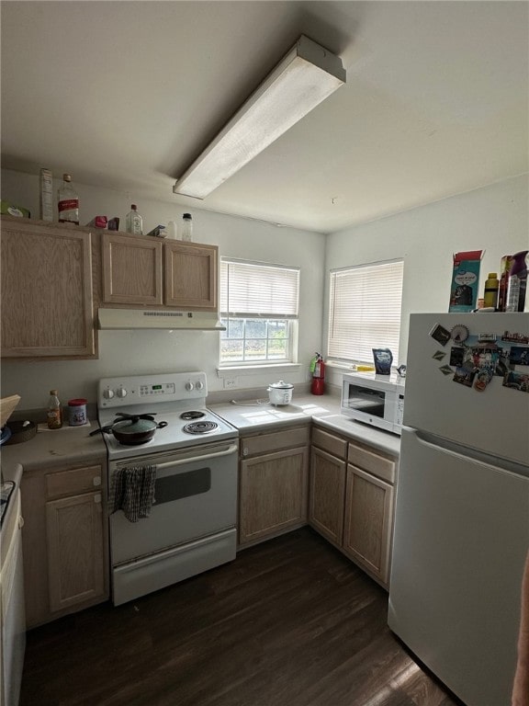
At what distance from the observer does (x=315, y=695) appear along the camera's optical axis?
1378 mm

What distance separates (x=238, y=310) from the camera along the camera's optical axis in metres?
2.74

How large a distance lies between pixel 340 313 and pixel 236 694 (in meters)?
2.64

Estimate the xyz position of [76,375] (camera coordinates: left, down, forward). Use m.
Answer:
(1.27, 0.15, 2.17)

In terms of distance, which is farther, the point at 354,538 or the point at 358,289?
the point at 358,289

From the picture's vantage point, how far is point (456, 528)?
4.34 feet

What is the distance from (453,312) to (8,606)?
199 cm

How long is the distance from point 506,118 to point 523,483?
1435 millimetres

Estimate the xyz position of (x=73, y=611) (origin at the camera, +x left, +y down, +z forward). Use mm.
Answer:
(1028, 1388, 1721)

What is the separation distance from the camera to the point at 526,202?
5.87 feet

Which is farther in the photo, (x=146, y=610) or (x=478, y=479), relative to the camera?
(x=146, y=610)

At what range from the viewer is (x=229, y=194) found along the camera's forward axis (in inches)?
86.9

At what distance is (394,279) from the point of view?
256cm

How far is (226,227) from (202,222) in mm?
204

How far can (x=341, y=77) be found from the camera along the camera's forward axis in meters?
1.03

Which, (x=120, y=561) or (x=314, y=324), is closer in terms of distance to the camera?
(x=120, y=561)

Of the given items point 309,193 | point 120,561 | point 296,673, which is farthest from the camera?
point 309,193

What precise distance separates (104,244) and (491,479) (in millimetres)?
2230

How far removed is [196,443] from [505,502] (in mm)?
1471

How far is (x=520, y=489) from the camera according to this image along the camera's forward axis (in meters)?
1.13

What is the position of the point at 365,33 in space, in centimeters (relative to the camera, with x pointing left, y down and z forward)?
(-31, -96, 97)

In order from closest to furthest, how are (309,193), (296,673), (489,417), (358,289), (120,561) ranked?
(489,417) < (296,673) < (120,561) < (309,193) < (358,289)

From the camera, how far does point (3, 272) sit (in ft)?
5.44
